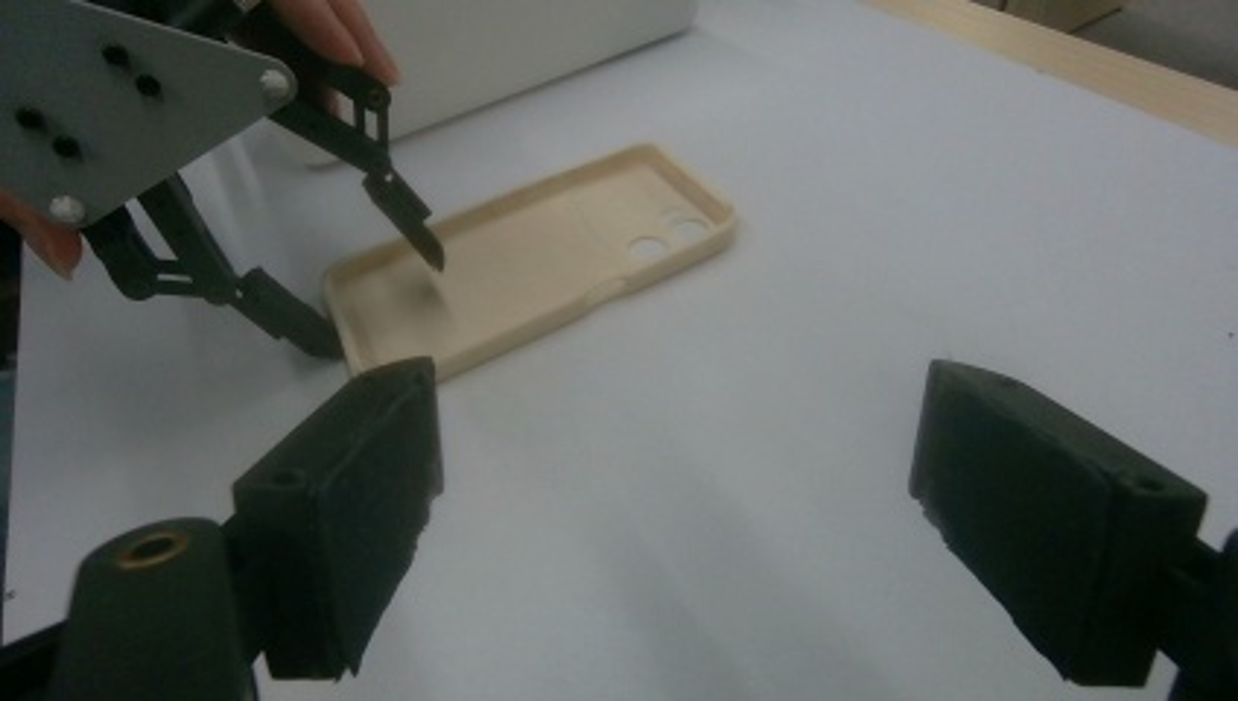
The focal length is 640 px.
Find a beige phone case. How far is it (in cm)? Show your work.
Position in the image: (564, 243)
Endpoints: (342, 340), (707, 192)
Apparent span = sqrt((707 - 342)**2 + (340 - 192)**2) = 394 px
True span ~ 16.8 cm
Depth = focal length * true span / apparent span = 640 * 16.8 / 394 = 27.3 cm
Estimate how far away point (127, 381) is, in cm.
25.0
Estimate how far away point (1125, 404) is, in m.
0.21
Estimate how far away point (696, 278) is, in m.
0.26
